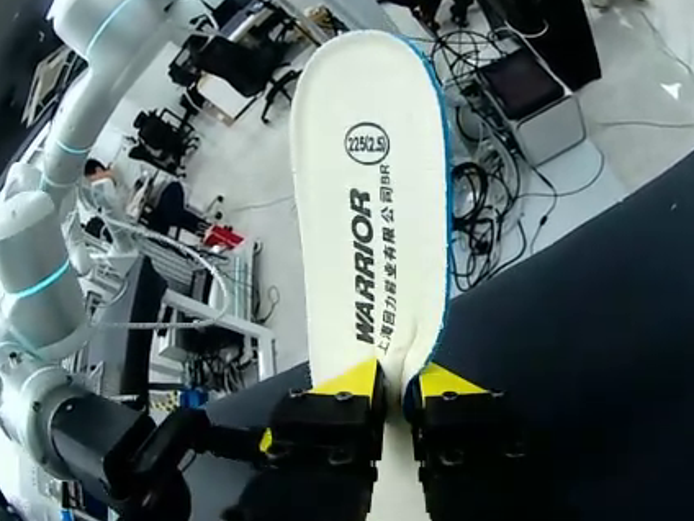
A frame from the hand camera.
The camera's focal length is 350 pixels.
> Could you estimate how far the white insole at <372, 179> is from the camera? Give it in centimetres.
10.5 centimetres
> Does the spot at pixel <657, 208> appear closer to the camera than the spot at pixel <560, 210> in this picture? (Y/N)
Y
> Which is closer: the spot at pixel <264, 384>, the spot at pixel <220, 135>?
The spot at pixel <264, 384>
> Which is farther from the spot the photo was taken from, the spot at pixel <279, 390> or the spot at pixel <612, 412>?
The spot at pixel <279, 390>
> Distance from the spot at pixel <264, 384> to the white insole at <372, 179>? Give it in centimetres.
39.3 centimetres
